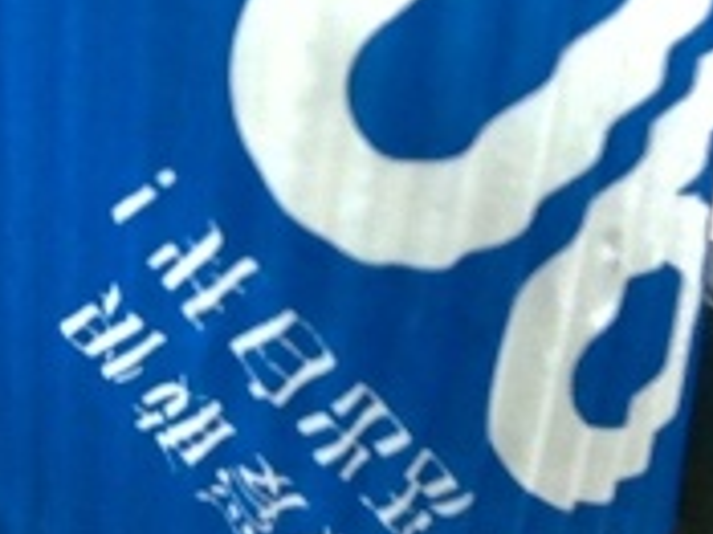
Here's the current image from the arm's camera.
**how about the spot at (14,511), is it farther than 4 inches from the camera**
no

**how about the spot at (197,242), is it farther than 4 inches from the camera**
no

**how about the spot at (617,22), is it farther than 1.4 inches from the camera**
yes

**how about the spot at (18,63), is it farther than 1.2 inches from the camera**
yes

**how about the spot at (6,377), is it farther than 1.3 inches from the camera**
yes

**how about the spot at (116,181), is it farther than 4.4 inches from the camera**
no

